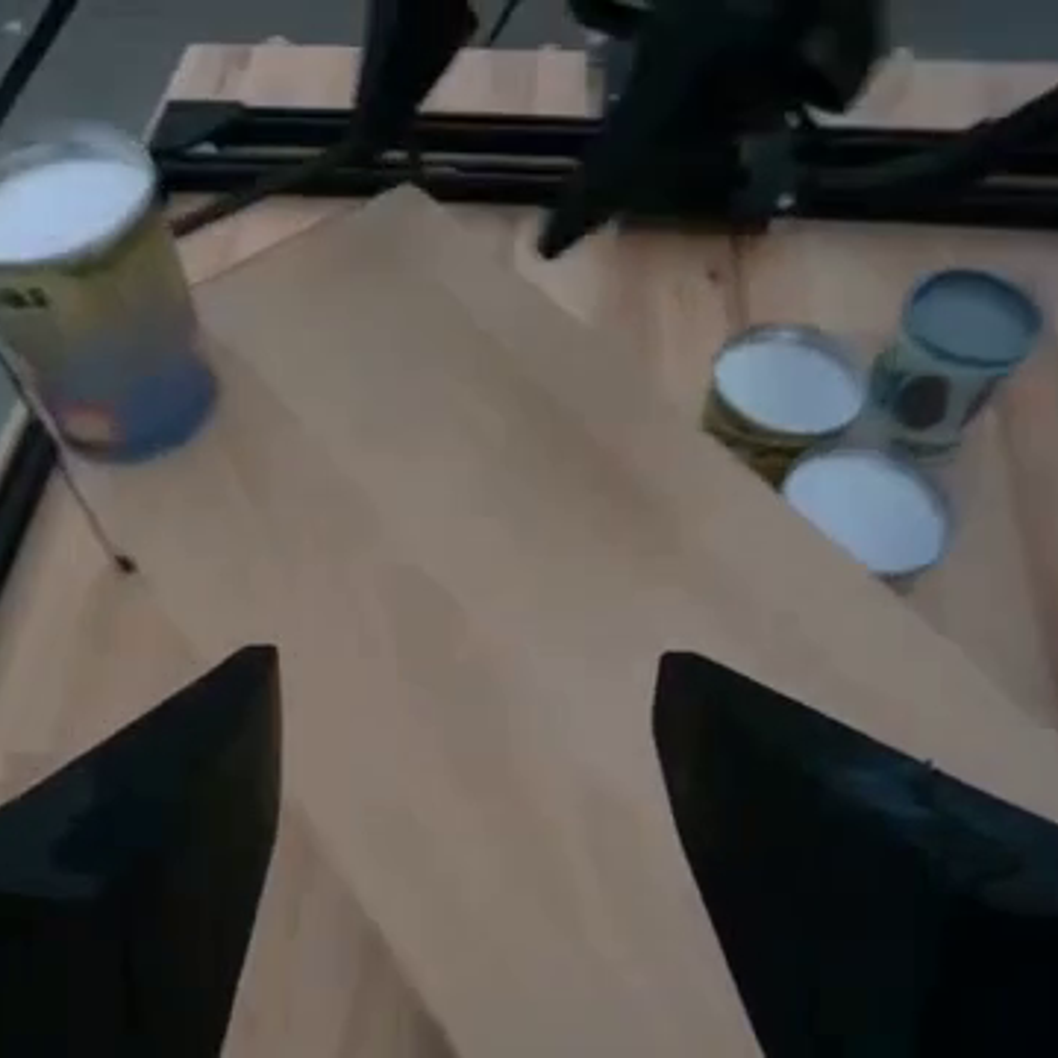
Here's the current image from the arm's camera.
If someone who confuses left with right were asked to point at the object on the right here, which would they point at, the tall can near <962, 348> or the white-topped can near <786, 401>?

the white-topped can

If this photo were mirrored top-to-bottom, would the white-topped can near <786, 401> appear on the left or right of the tall can near <962, 348>?

left

